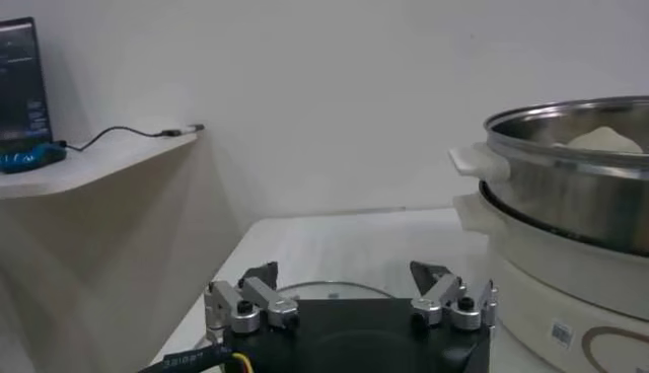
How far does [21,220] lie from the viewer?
33.97 inches

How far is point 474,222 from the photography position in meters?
0.339

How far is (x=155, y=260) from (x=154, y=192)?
18.6 centimetres

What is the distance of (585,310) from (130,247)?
2.986ft

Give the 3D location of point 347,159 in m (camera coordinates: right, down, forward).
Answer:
(0.041, -0.062, 0.694)

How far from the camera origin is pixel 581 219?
24.5 centimetres

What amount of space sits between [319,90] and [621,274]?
0.546 meters

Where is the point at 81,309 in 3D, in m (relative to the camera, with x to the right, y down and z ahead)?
(-0.692, 0.337, 0.927)

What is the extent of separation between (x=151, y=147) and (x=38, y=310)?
2.551 ft

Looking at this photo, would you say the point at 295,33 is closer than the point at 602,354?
No

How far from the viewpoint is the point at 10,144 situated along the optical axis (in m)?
0.716

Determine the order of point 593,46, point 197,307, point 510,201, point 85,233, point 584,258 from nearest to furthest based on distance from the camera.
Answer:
1. point 584,258
2. point 510,201
3. point 197,307
4. point 593,46
5. point 85,233

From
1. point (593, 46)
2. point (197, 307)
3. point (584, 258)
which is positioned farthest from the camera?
point (593, 46)

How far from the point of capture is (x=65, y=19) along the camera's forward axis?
2.296 ft

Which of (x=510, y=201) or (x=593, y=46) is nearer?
(x=510, y=201)

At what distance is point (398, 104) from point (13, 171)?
626mm

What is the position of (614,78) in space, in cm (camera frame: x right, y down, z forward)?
(50.0, -19.4, 57.6)

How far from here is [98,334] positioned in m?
0.947

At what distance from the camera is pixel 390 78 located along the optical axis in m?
0.634

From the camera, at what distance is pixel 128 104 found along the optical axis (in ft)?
2.402

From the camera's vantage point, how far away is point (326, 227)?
0.669m

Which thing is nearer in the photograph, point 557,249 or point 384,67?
point 557,249

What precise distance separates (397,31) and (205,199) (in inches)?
21.20
